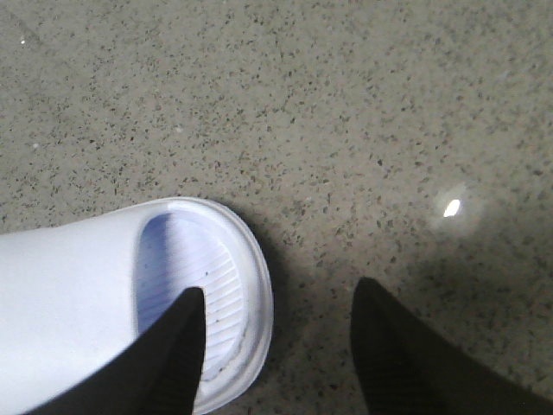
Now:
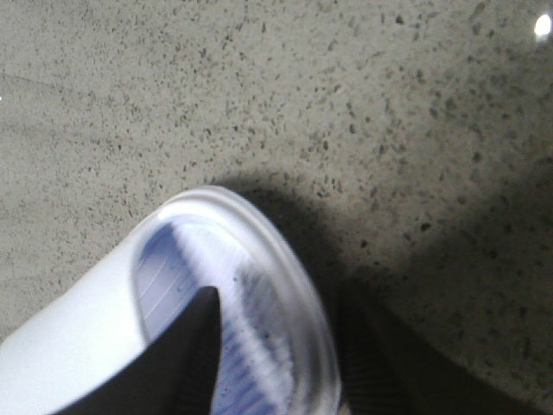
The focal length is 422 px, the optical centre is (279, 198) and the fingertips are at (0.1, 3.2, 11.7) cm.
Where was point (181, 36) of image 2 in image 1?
[227, 92]
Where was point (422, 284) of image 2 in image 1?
[330, 324]
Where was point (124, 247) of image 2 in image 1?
[131, 214]
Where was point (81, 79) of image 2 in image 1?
[121, 72]
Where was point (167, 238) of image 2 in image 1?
[158, 223]
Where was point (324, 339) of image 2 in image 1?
[268, 330]
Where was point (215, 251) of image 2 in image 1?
[199, 247]
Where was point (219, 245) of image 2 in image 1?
[205, 243]
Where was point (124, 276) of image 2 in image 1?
[128, 233]
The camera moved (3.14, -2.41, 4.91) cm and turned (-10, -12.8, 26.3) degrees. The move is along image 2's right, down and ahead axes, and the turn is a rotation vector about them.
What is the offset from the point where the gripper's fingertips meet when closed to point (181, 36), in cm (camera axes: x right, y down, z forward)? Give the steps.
Match in image 1: (227, 92)
Lens distortion: small
Corrected for the turn = (227, 92) rotated by (10, 12.8, -26.3) degrees = (258, 29)
Shift in x = 258 − 181 = 77 px
Pixels from centre = 258 − 279 = -21 px
Depth = (focal length × move right − pixels from centre × move ahead) / shift = (422 × 3.14 − (-21) × 4.91) / 77 = (1325.08 − (-103.11)) / 77 = 1428.19 / 77 = 18.5 cm
Right of the camera = (x − centre x) × depth / focal length = (181 − 279) × 18.5 / 422 = -4.3 cm
Down from the camera = (y − centre y) × depth / focal length = (36 − 198) × 18.5 / 422 = -7.1 cm
Offset = (right, down, depth) − fingertips = (-4.3, -7.1, 18.5) − (0.1, 3.2, 11.7) = (-4.4, -10.3, 6.8) cm
Between the fingers? no
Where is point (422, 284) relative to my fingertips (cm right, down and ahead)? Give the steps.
Match in image 1: (330, 324)
Lens distortion: small
Corrected for the turn = (330, 324) rotated by (10, 12.8, -26.3) degrees = (461, 197)
Shift in y = 197 − 284 = -87 px
Pixels from centre = 197 − 198 = -1 px
Depth = (focal length × move down − pixels from centre × move ahead) / shift = (422 × (-2.41) − (-1) × 4.91) / (-87) = (-1017.02 − (-4.91)) / (-87) = -1012.11 / (-87) = 11.6 cm
Right of the camera = (x − centre x) × depth / focal length = (422 − 279) × 11.6 / 422 = 3.9 cm
Down from the camera = (y − centre y) × depth / focal length = (284 − 198) × 11.6 / 422 = 2.4 cm
Offset = (right, down, depth) − fingertips = (3.9, 2.4, 11.6) − (0.1, 3.2, 11.7) = (3.8, -0.8, -0.1) cm
Between the fingers? maybe
